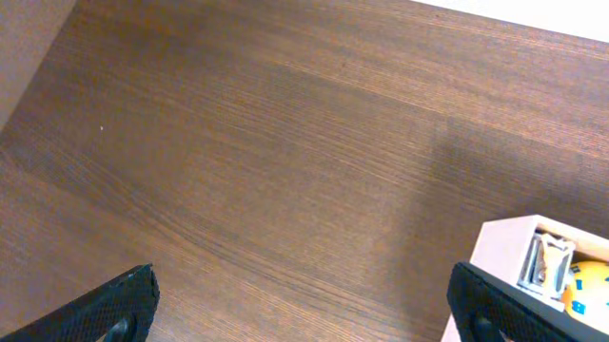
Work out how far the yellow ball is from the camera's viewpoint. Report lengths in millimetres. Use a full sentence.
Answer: The yellow ball has a depth from the camera of 269 mm.
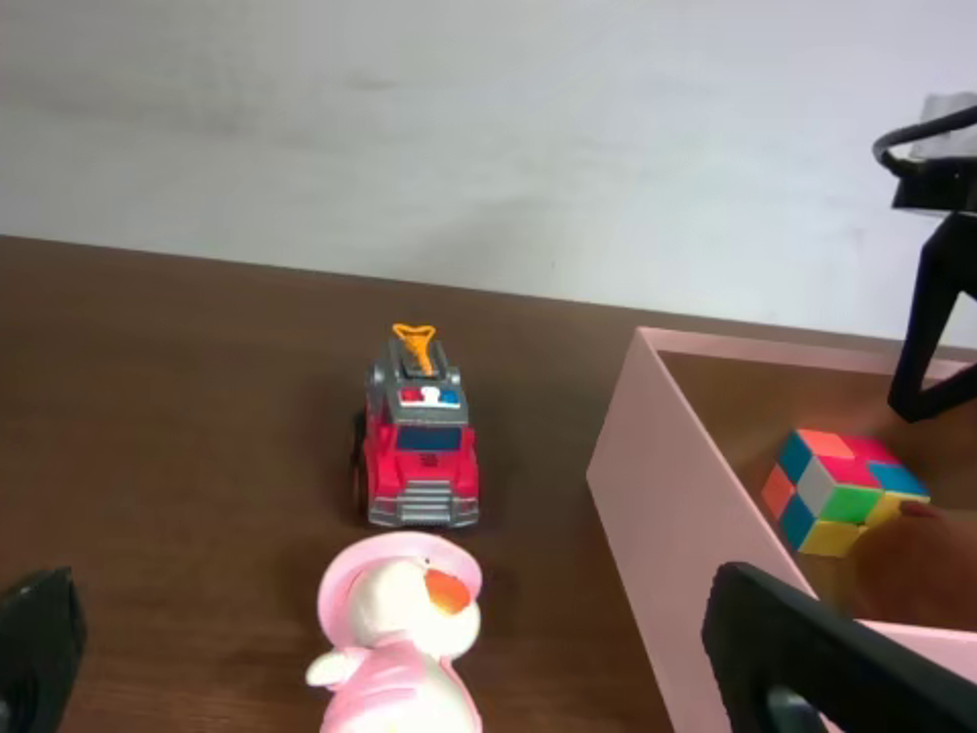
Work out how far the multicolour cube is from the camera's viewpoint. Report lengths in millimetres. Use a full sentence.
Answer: The multicolour cube has a depth from the camera of 340 mm.
